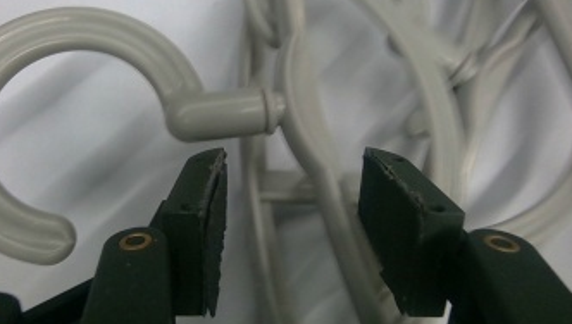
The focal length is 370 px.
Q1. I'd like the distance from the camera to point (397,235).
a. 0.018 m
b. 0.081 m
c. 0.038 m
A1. b. 0.081 m

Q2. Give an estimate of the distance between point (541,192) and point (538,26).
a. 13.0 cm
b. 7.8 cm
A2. b. 7.8 cm

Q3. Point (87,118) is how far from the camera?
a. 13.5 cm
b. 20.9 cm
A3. a. 13.5 cm

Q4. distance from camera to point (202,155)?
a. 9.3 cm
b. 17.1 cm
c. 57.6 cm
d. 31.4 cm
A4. a. 9.3 cm

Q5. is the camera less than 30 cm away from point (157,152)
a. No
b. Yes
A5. b. Yes

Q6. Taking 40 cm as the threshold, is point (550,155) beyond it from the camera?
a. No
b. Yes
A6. a. No

